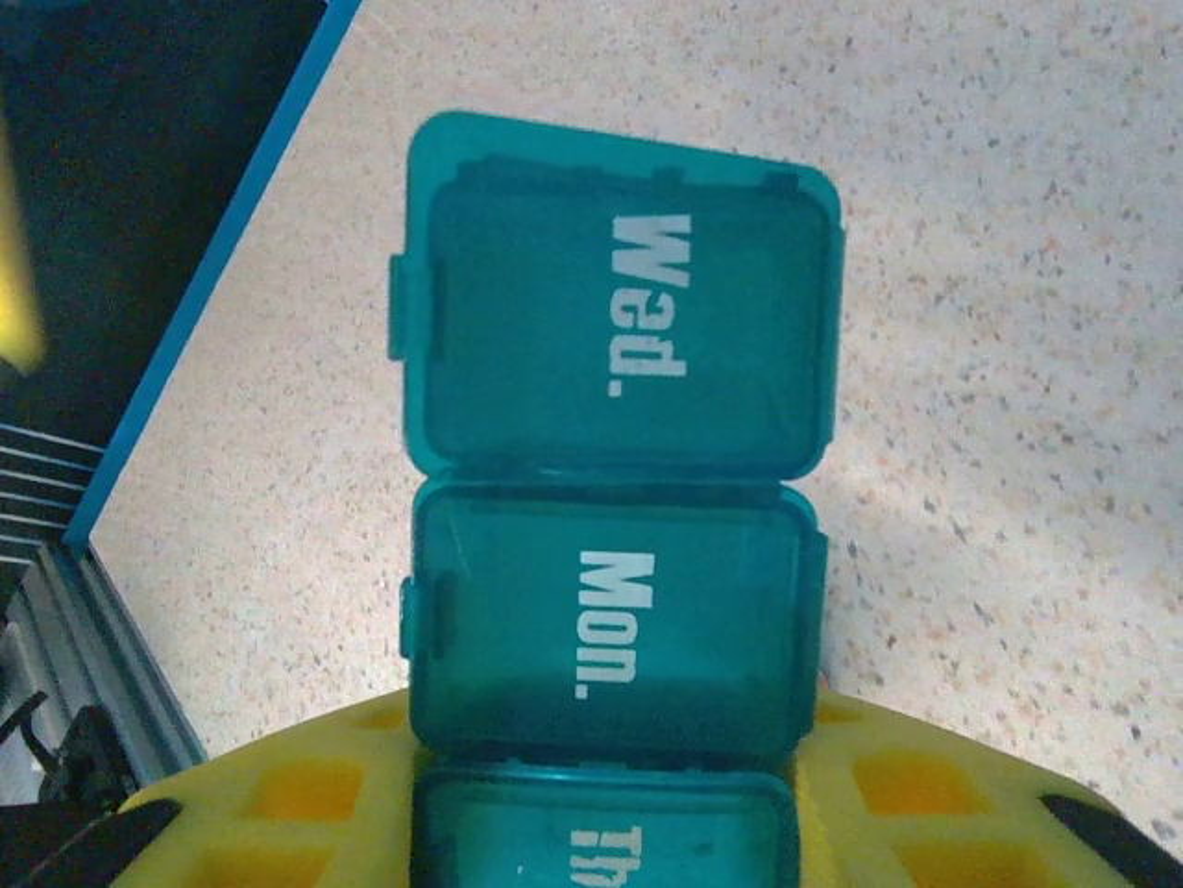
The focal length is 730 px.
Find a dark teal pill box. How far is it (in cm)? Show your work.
Position in the image: (614, 306)
Edges: (393, 291), (838, 315)
Size in the image = sqrt((838 - 393)^2 + (315 - 291)^2) = 446 px
Actual size: about 4.1 cm
Depth = focal length * actual size / size in the image = 730 * 4.1 / 446 = 6.7 cm
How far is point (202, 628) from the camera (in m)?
0.427
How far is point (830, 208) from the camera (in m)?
0.066
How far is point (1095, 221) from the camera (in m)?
0.214
